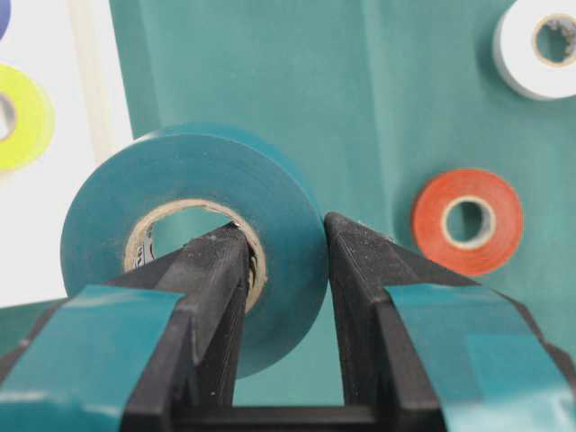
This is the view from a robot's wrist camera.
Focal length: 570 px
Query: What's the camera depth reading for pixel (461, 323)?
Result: Somewhere near 86 mm.
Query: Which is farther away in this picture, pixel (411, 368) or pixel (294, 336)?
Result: Pixel (294, 336) is more distant.
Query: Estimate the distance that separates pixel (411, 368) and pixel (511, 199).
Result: 356 mm
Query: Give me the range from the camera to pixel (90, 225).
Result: Its depth is about 147 mm.
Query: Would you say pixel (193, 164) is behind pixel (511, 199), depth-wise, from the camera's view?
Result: no
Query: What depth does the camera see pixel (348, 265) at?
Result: Approximately 123 mm.
